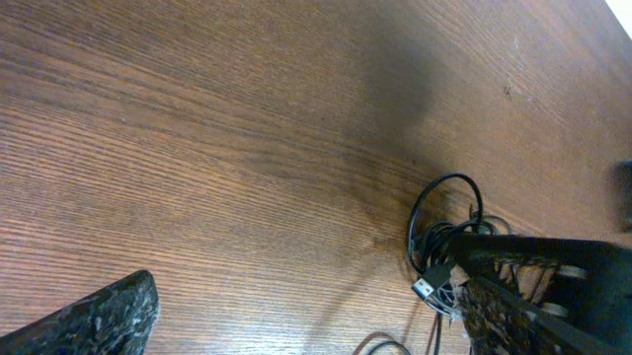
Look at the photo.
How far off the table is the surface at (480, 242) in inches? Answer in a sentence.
Its height is 2.7 inches.
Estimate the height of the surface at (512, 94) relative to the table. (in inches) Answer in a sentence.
Its height is 0.0 inches.
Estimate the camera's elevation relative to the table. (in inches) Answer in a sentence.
It's 7.2 inches up.
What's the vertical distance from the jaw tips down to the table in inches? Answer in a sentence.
The tips are 4.0 inches up.
